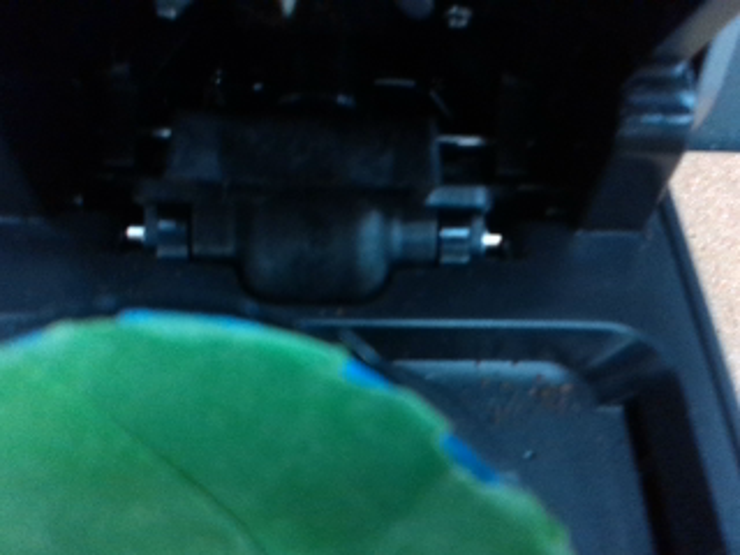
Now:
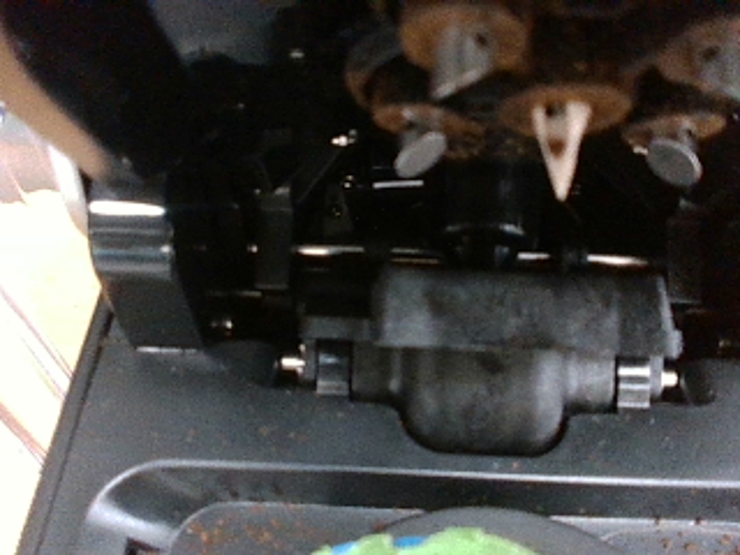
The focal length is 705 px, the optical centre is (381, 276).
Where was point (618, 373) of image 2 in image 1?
[440, 233]
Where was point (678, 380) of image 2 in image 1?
[502, 241]
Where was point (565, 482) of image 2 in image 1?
[385, 325]
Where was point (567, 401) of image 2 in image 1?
[392, 257]
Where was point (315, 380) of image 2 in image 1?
[156, 245]
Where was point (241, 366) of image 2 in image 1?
[85, 234]
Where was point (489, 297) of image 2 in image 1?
[277, 137]
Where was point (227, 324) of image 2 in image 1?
[78, 201]
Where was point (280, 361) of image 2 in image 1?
[126, 232]
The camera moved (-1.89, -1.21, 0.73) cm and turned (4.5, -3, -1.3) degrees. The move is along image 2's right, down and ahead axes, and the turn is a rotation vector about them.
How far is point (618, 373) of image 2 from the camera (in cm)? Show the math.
Same point in image 1: (440, 233)
Lens distortion: small
Without the rotation = (440, 233) rotated by (-4.5, 3, 1.3) degrees = (478, 290)
Disparity in x = 478 - 618 = -140 px
Pixels from centre = 478 - 381 = 97 px
Depth = (focal length * move right - pixels from centre * move ahead) / disparity = (705 * (-1.89) - 97 * 0.73) / (-140) = (-1332.45 - 70.81) / (-140) = -1403.26 / (-140) = 10.0 cm
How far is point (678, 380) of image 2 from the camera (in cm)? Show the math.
Same point in image 1: (502, 241)
Lens distortion: small
Without the rotation = (502, 241) rotated by (-4.5, 3, 1.3) degrees = (540, 300)
Disparity in x = 540 - 678 = -138 px
Pixels from centre = 540 - 381 = 159 px
Depth = (focal length * move right - pixels from centre * move ahead) / disparity = (705 * (-1.89) - 159 * 0.73) / (-138) = (-1332.45 - 116.07) / (-138) = -1448.52 / (-138) = 10.5 cm
